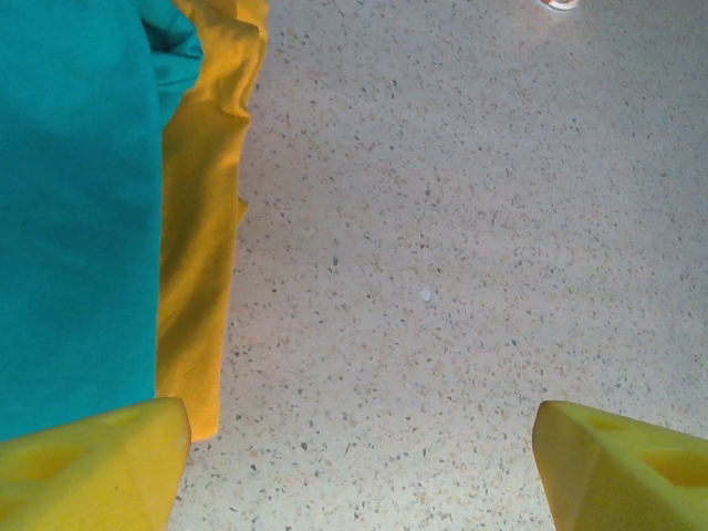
<question>How far must you still advance to be level with the folded teal t-shirt at (66, 221)?</question>
<answer>0.065 m</answer>
<question>Given the gripper's current pointing direction, how far ahead of the fingertips is the folded yellow-orange t-shirt at (199, 277)?</question>
<answer>0.093 m</answer>
<question>The gripper should point straight at the folded teal t-shirt at (66, 221). How far must it move in each in-plane direction?</question>
<answer>left: 0.099 m, then up: 0.021 m</answer>
<question>Need the left-right offset of the folded yellow-orange t-shirt at (199, 277) wrt the fingertips.</question>
<answer>left: 0.069 m</answer>
